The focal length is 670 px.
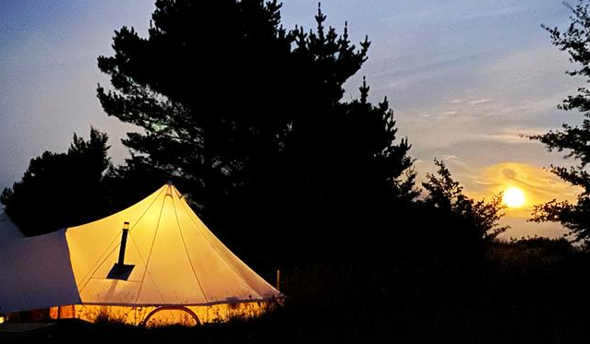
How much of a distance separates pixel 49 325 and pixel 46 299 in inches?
151

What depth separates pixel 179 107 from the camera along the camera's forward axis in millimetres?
20923

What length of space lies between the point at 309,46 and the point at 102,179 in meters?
7.79

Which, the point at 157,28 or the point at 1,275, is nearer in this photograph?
the point at 1,275

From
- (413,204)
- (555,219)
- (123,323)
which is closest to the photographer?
(123,323)

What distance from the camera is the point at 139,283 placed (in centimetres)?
1155

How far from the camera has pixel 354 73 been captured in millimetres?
22091

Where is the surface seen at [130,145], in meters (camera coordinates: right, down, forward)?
(-4.99, -0.82, 20.83)

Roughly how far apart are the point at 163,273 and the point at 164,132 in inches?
382

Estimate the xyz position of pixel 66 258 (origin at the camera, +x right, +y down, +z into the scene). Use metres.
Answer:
(-3.79, 1.44, 11.48)

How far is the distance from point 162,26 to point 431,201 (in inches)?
392

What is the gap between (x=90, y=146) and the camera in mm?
26860

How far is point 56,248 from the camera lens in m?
11.6

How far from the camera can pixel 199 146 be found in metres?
20.6

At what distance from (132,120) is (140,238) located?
9501mm

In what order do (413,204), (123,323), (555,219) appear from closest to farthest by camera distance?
1. (123,323)
2. (555,219)
3. (413,204)

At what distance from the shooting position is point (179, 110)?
68.5 ft

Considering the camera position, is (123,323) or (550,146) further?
(550,146)

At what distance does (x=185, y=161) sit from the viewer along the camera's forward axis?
66.9ft

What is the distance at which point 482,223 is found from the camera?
17.2 m

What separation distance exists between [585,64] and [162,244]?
8838 mm

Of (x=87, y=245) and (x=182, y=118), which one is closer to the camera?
(x=87, y=245)

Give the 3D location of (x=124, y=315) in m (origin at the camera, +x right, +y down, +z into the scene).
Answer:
(-2.80, 2.37, 11.30)
